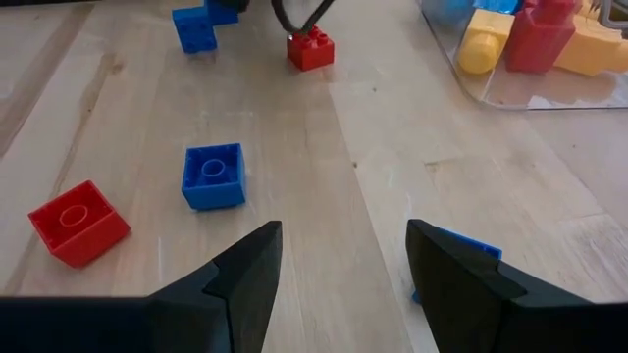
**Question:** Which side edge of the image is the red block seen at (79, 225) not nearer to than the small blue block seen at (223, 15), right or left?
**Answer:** Right

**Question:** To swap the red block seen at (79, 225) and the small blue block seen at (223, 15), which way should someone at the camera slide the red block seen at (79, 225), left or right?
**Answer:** Right

